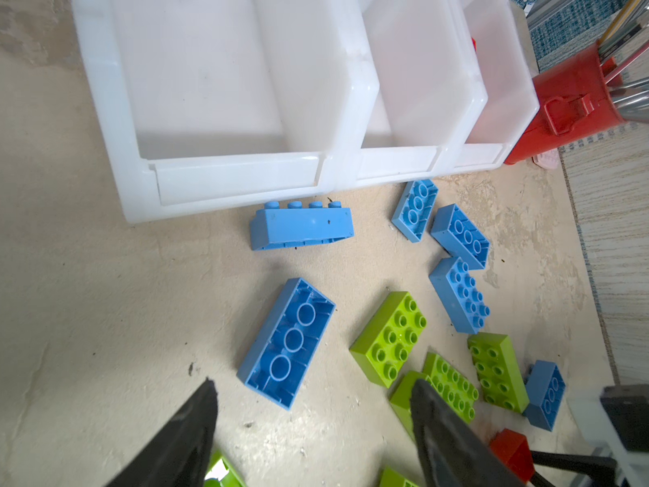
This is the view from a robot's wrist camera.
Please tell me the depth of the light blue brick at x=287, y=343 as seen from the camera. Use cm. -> 16.8
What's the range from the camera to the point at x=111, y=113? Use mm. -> 93
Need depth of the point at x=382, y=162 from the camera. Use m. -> 0.200
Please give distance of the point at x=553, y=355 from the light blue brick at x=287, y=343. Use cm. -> 40.2
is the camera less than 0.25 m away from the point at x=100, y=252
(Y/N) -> Y.
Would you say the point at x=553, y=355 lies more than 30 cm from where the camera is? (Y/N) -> Y.
